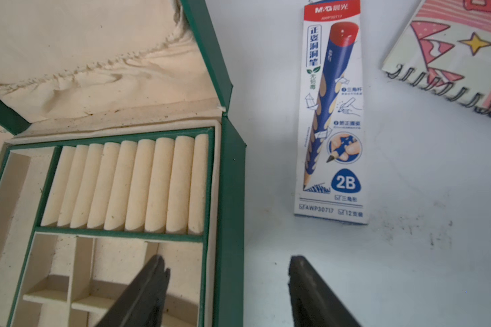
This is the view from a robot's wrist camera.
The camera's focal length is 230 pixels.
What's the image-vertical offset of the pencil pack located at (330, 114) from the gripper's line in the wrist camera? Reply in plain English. In the eye-in-hand camera, the up/down gap between the gripper's aim and the pencil pack located at (330, 114) is 2.4 cm up.
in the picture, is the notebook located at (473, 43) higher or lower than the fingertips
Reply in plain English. The notebook located at (473, 43) is higher in the picture.
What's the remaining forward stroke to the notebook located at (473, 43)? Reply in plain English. Only counting the approach direction, the notebook located at (473, 43) is forward of the fingertip plane by 11.9 cm.
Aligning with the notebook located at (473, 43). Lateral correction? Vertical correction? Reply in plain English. Pointing the fingers straight at the notebook located at (473, 43) calls for a shift of 18.6 cm right and 7.2 cm up.
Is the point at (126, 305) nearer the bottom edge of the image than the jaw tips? Yes.
